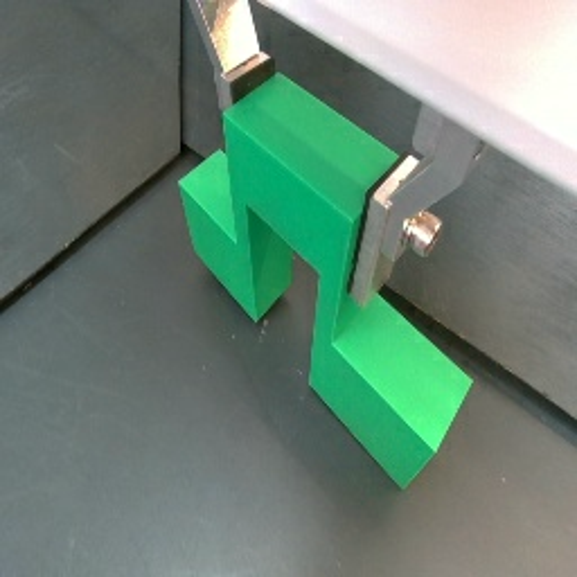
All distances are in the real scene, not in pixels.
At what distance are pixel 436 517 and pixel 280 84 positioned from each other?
16.2 centimetres

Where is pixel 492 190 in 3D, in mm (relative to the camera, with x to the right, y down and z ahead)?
(114, -41, 189)

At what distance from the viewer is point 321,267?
0.461ft

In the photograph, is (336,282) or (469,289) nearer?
(336,282)

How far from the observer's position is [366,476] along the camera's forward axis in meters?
0.171

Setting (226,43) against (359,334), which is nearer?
(226,43)

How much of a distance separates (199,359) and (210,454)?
44 mm

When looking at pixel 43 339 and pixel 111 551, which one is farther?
pixel 43 339

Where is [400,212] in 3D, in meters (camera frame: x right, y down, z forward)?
(0.036, -0.018, 0.108)

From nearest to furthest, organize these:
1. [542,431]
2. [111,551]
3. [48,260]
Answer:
1. [111,551]
2. [542,431]
3. [48,260]

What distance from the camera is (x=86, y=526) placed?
0.536ft

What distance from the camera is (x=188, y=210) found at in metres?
0.220

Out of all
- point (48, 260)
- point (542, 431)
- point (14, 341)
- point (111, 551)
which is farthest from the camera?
point (48, 260)

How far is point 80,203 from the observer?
0.250 metres

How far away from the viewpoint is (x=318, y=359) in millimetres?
180

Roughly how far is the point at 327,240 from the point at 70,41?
238 millimetres

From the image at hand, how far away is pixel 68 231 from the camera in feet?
0.805

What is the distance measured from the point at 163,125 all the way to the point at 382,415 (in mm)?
239

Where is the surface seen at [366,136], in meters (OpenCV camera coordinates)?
(0.033, -0.045, 0.136)

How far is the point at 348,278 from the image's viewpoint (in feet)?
0.453

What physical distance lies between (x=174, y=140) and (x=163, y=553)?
23.0 centimetres

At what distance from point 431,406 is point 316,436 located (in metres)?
0.059

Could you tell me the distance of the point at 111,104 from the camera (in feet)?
0.866
